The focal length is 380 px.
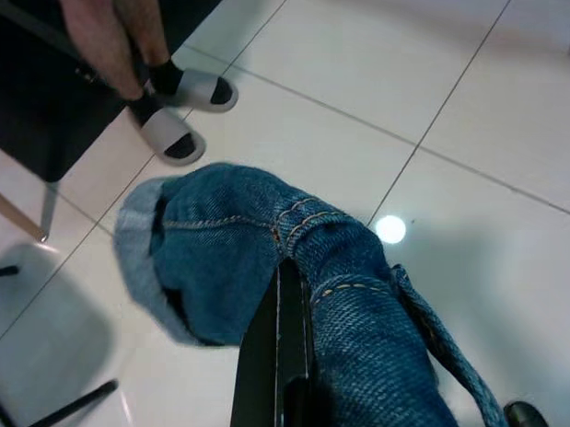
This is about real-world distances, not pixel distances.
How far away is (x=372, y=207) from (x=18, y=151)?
0.93 meters

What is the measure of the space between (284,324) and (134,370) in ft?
2.76

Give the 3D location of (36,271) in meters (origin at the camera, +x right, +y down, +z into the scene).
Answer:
(-0.606, 0.141, 0.925)

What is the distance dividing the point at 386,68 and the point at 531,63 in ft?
1.10

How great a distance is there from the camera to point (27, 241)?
94.6cm

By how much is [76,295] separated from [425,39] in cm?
106.1

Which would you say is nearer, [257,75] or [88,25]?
[88,25]

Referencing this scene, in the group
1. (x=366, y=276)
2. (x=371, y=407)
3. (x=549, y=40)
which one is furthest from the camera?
(x=549, y=40)

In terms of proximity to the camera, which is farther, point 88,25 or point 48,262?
point 48,262

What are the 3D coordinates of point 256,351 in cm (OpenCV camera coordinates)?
(-0.6, 2.9, 7.8)

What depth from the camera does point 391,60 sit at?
3.132ft

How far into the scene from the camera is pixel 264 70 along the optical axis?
1006 mm

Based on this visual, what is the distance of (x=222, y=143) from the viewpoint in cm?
93.9

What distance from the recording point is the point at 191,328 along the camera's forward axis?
0.20 meters

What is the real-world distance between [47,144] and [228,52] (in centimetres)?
54.4

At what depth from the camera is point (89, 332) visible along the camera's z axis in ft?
2.79

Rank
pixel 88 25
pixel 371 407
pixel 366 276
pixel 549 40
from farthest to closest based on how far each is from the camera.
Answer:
pixel 549 40 → pixel 88 25 → pixel 366 276 → pixel 371 407

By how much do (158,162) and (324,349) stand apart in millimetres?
940

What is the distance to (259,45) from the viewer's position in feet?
3.43

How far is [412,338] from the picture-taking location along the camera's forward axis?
78mm

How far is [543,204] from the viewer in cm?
77.1

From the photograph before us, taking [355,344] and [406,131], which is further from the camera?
[406,131]

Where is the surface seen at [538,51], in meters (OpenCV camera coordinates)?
(0.605, -0.386, 0.901)
